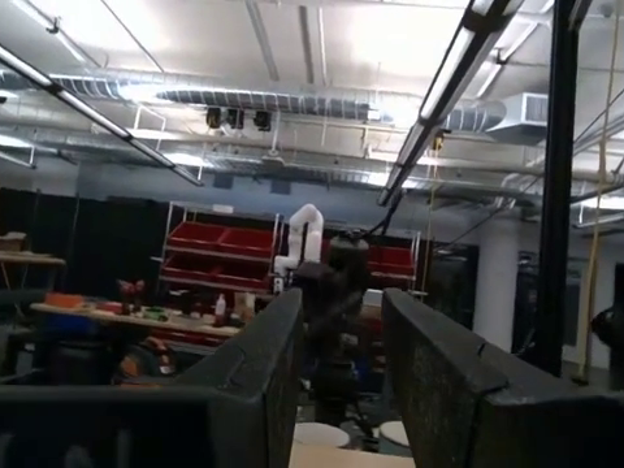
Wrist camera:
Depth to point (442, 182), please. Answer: 483.9 cm.
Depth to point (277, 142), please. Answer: 455.1 cm.
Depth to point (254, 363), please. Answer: 6.7 cm.
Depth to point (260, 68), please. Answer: 365.4 cm.
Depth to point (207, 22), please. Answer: 315.0 cm.
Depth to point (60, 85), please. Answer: 380.3 cm.
